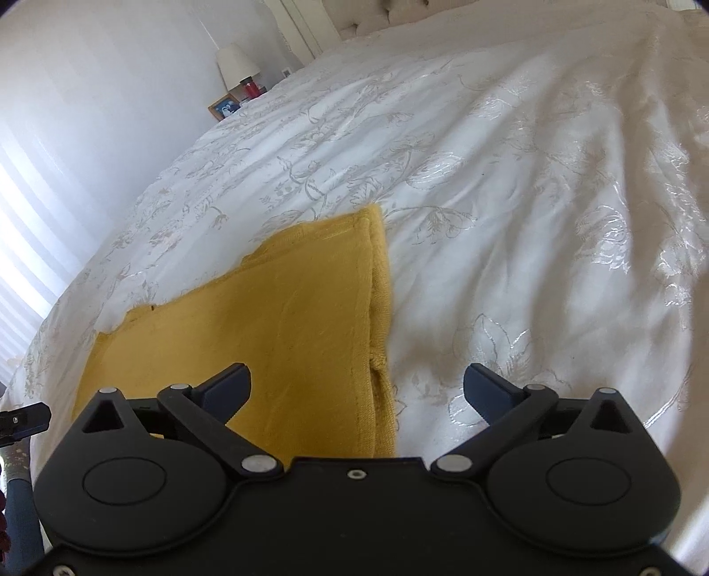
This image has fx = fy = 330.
distance from camera to the spot at 182,414 (centimeters): 7.0
farther item, the spot at 121,304 vs the spot at 217,318: spot at 121,304
the spot at 417,77 depth (from camera) (centimeters): 45.8
measured depth of the spot at 82,266 (centimeters): 116.7
